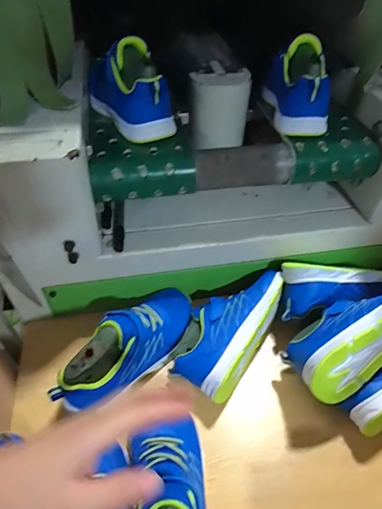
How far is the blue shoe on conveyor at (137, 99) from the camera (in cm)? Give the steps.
Edges: (115, 42), (166, 138)
True size across the view: about 15.9 cm
Size in the image = sqrt((166 - 115)^2 + (138 - 42)^2) = 109 px
Focal length: about 360 px
Depth = focal length * true size / size in the image = 360 * 15.9 / 109 = 52.5 cm
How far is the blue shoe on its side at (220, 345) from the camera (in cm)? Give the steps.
Edges: (271, 269), (202, 392)
True size across the view: about 21.4 cm
Size in the image = sqrt((271 - 202)^2 + (392 - 269)^2) = 141 px
Depth = focal length * true size / size in the image = 360 * 21.4 / 141 = 54.6 cm
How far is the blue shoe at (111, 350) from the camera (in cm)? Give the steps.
Edges: (48, 393), (191, 304)
True size across the view: about 23.6 cm
Size in the image = sqrt((191 - 48)^2 + (393 - 304)^2) = 168 px
Depth = focal length * true size / size in the image = 360 * 23.6 / 168 = 50.6 cm
